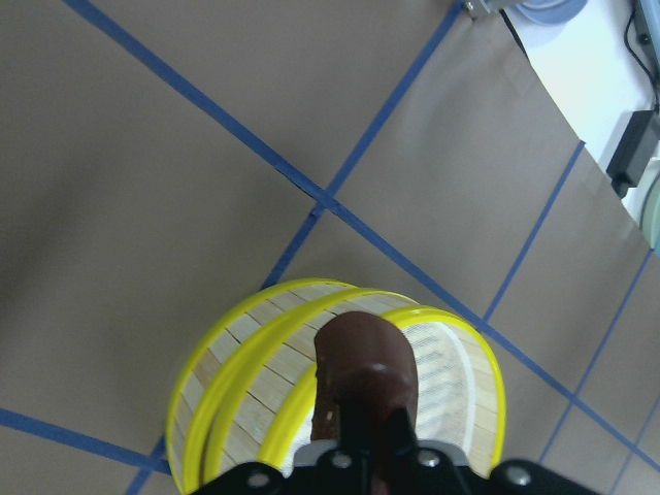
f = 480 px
The distance from the camera to the surface at (402, 211) is 42.9 cm.
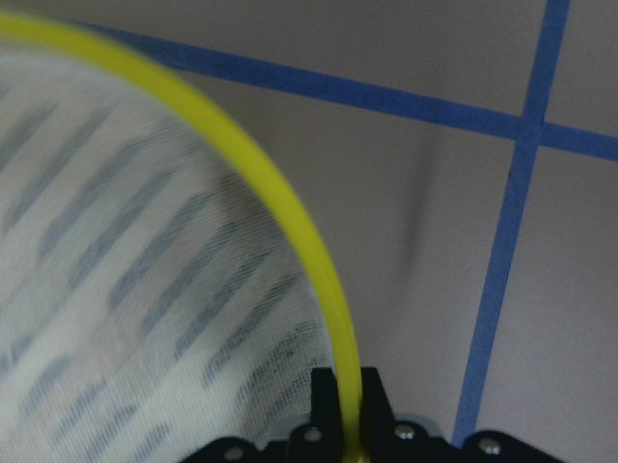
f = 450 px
The distance from the camera to the surface at (2, 151) is 16.0 cm.
